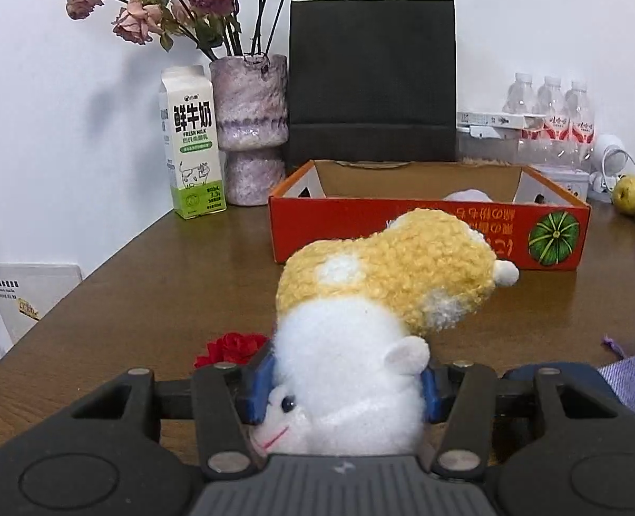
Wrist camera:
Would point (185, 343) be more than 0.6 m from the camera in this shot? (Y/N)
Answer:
N
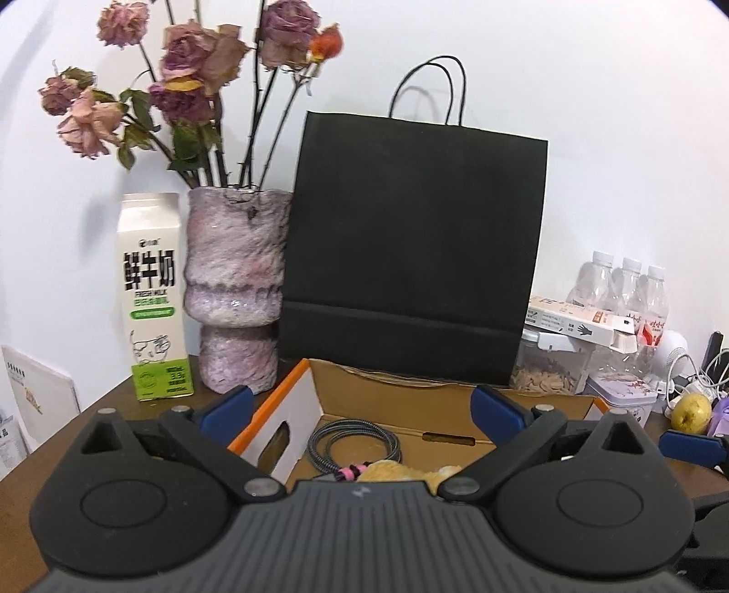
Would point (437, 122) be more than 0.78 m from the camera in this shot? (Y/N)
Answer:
N
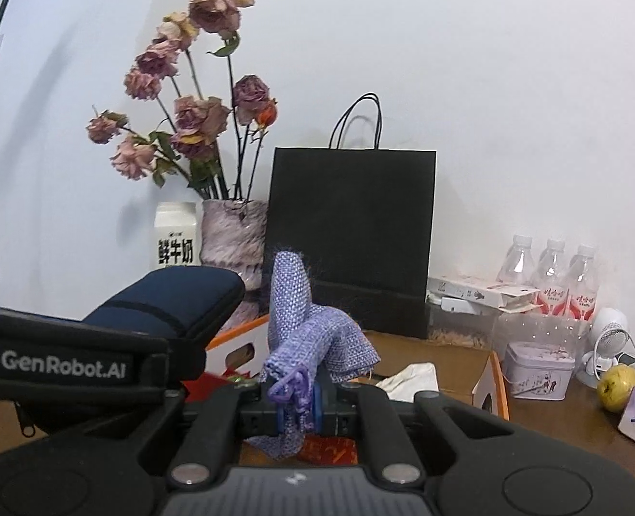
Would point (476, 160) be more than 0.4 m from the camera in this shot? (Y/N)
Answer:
Y
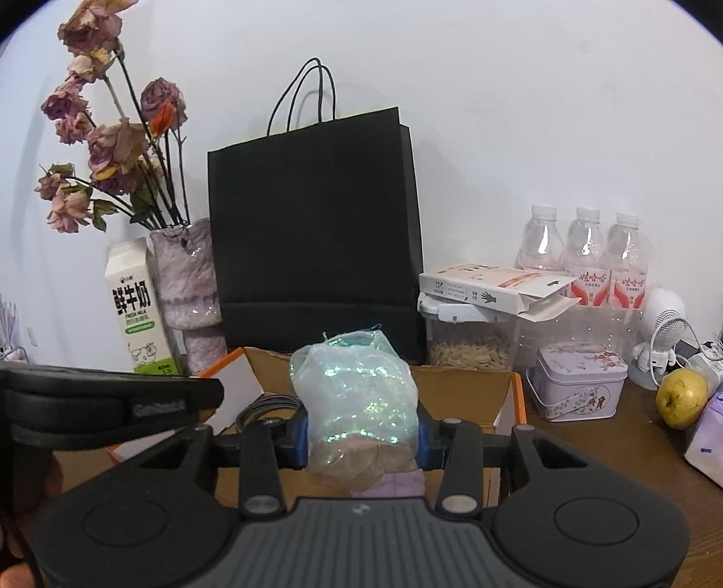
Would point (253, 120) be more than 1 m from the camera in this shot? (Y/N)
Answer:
N
